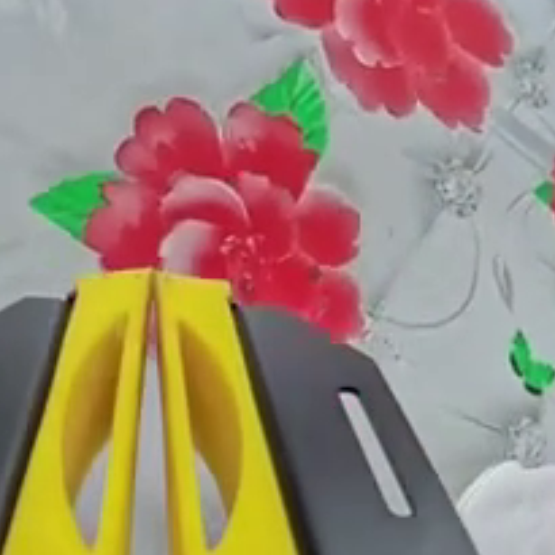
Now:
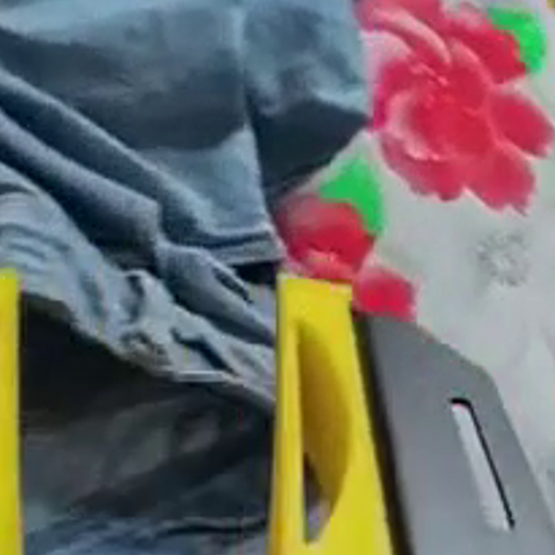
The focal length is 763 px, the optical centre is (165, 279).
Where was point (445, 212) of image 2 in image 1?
[394, 129]
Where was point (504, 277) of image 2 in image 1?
[454, 206]
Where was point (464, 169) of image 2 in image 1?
[416, 78]
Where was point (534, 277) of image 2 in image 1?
[486, 205]
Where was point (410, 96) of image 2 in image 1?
out of view
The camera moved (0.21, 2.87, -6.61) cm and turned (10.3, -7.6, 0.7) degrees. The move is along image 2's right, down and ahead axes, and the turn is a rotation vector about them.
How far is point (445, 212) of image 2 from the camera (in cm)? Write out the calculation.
Same point in image 1: (394, 129)
Lens distortion: too large to triangulate
Estimated depth ≈ 44.8 cm
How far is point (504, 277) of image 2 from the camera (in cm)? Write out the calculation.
Same point in image 1: (454, 206)
Lens distortion: too large to triangulate
Estimated depth ≈ 44.5 cm
